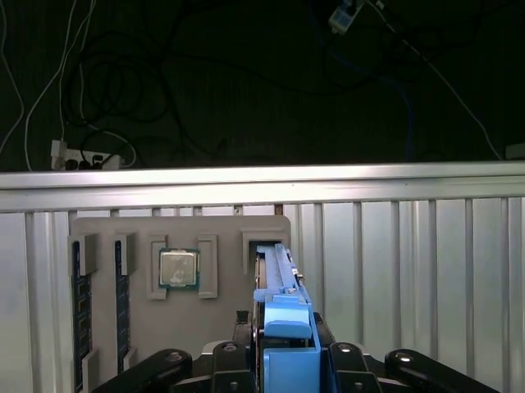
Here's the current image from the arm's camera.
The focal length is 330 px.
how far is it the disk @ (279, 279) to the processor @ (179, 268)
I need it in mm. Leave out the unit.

152

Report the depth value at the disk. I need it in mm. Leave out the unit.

175

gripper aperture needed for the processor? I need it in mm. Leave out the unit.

36

